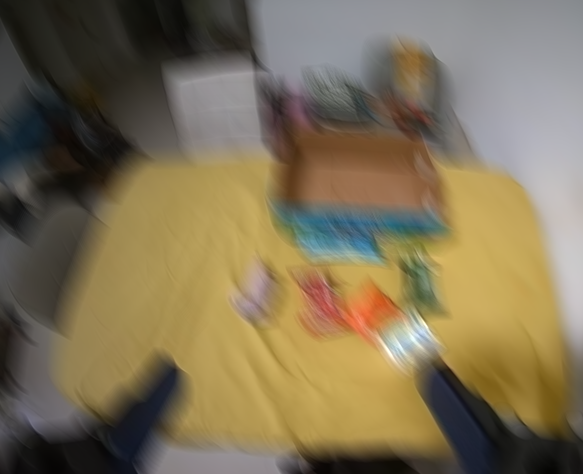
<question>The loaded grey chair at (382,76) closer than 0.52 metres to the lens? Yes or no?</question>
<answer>no</answer>
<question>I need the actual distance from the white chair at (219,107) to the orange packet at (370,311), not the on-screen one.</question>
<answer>I get 0.985 metres.</answer>
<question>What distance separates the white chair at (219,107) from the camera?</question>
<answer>Somewhere near 1.072 metres.</answer>
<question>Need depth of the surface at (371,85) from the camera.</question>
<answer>Its depth is about 1.295 metres.</answer>
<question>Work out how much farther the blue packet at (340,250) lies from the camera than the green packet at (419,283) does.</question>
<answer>0.081 metres, approximately.</answer>
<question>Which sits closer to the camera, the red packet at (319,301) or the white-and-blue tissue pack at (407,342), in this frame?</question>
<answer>The white-and-blue tissue pack sits closer.</answer>
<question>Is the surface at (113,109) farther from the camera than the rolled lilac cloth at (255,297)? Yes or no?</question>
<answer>yes</answer>
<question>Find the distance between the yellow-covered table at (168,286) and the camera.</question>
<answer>Depth: 0.574 metres.</answer>
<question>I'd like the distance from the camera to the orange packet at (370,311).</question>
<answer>It's 0.489 metres away.</answer>
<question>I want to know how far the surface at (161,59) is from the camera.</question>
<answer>Its depth is about 3.251 metres.</answer>
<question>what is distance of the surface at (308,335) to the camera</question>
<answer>Approximately 0.506 metres.</answer>
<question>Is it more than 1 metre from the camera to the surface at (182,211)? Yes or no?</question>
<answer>no</answer>
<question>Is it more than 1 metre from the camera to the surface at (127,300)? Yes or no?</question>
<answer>no</answer>
